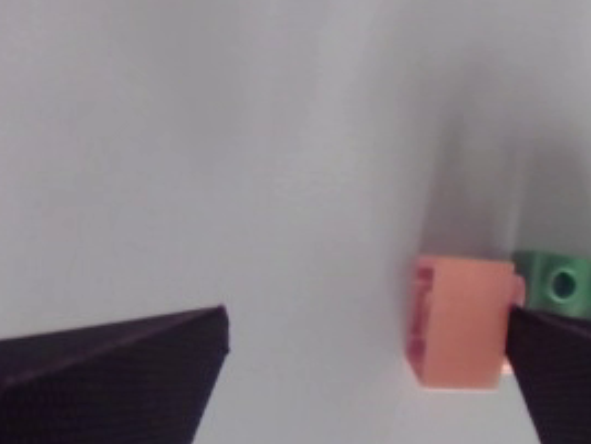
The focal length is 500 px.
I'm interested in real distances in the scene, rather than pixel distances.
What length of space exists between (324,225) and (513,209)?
0.056 m

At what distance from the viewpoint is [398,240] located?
141 mm

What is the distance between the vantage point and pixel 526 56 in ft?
0.457

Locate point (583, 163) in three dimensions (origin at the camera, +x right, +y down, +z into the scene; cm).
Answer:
(8.9, -1.7, 13.6)

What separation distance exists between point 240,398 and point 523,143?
0.115 meters

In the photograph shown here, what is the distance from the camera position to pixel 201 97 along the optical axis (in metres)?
0.149

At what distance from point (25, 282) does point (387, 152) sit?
0.417 ft

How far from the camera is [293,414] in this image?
0.141m

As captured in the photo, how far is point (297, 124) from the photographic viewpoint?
146mm

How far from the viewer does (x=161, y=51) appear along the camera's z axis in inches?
5.97

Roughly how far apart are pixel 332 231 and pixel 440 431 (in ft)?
0.225

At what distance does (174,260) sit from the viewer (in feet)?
0.483

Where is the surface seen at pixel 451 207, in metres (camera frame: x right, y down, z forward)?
(0.045, -0.004, 0.140)

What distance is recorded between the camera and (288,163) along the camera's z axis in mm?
145

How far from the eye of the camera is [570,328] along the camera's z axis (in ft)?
0.246

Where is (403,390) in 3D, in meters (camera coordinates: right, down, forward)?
(0.030, 0.050, 0.138)

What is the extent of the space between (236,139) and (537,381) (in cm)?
10.5

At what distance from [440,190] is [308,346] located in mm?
59
